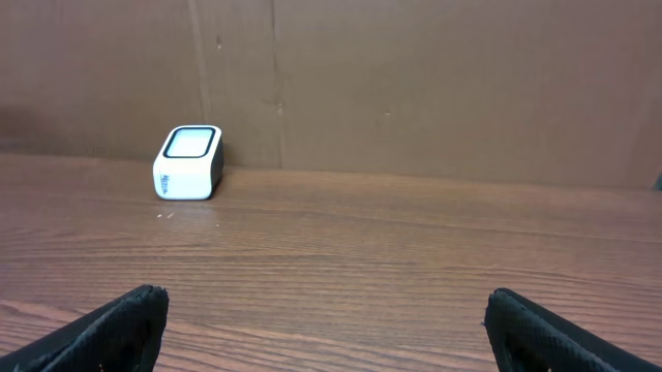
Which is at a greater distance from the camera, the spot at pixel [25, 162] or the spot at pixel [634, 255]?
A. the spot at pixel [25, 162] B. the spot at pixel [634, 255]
A.
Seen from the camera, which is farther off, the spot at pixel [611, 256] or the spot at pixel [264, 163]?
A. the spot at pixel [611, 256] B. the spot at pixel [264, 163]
B.
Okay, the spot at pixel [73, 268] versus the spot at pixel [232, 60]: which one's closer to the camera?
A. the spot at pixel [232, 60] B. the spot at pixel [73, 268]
B.
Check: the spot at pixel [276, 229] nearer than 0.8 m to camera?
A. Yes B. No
A.
